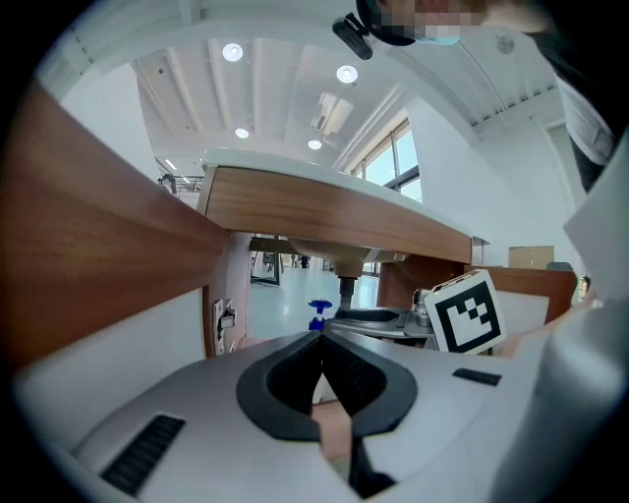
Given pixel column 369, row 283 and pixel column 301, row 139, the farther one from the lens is pixel column 301, row 139.
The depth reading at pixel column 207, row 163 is 0.13 m.
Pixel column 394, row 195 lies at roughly 0.20 m from the camera.
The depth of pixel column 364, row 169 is 4.90 m.
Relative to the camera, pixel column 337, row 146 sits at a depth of 5.08 m.
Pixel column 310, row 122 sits 4.66 m from the camera.
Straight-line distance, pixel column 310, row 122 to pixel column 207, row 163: 6.83 m.
